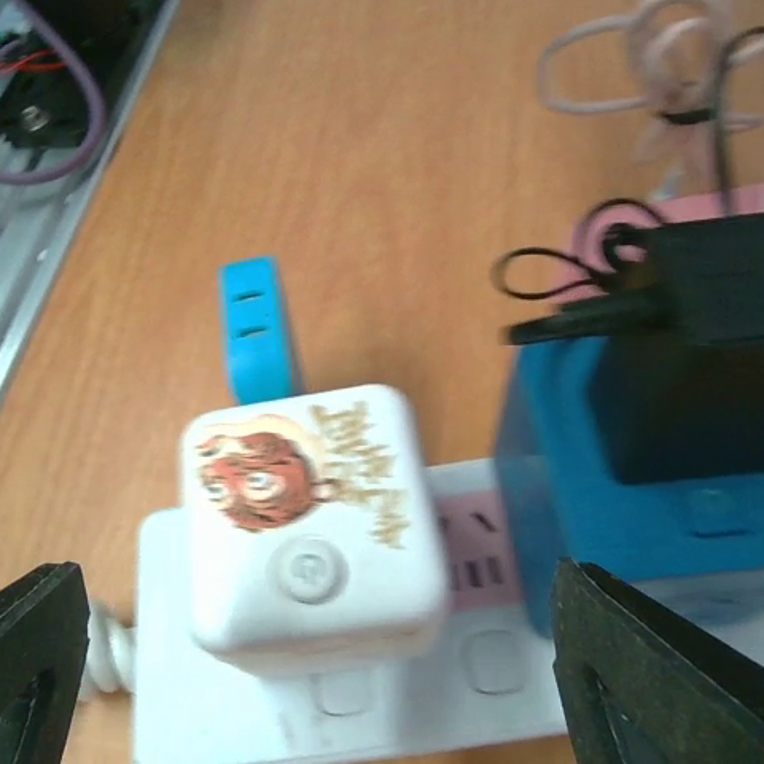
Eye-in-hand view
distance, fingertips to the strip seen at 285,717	0.094 m
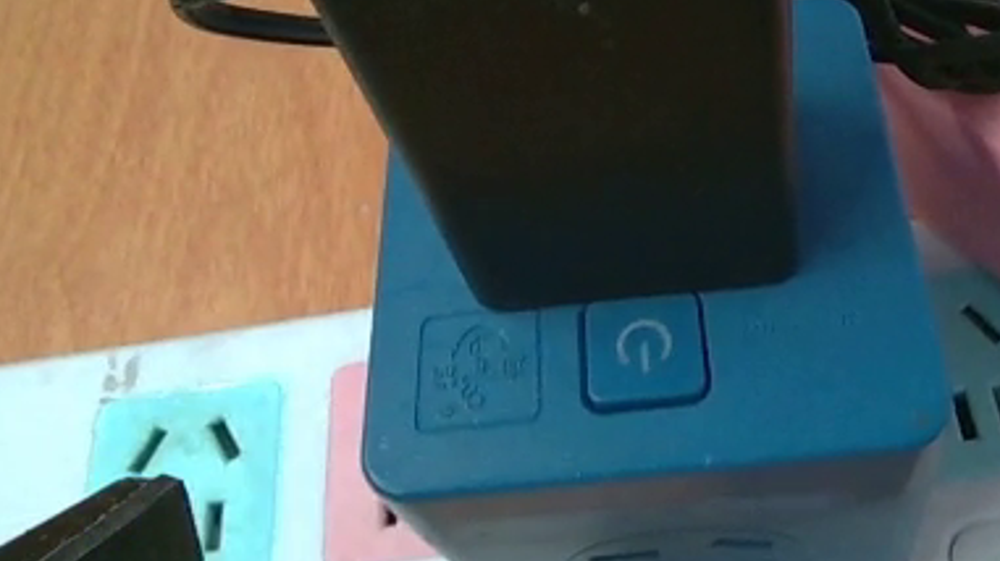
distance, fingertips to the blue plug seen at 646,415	0.012 m
